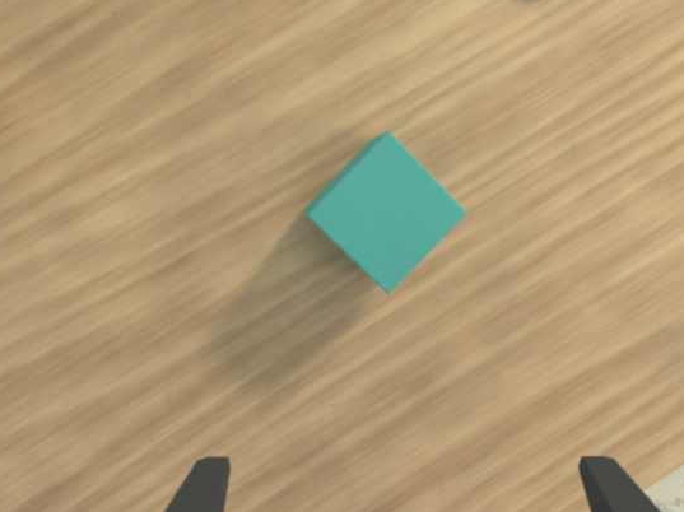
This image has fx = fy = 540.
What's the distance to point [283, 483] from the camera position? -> 10.1 inches.
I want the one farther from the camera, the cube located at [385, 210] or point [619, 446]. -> Point [619, 446].
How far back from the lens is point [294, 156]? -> 9.3 inches.
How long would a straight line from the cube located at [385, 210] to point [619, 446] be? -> 7.3 inches.
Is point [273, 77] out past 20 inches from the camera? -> Nope.
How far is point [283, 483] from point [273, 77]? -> 7.3 inches.
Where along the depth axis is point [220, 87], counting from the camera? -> 9.0 inches.
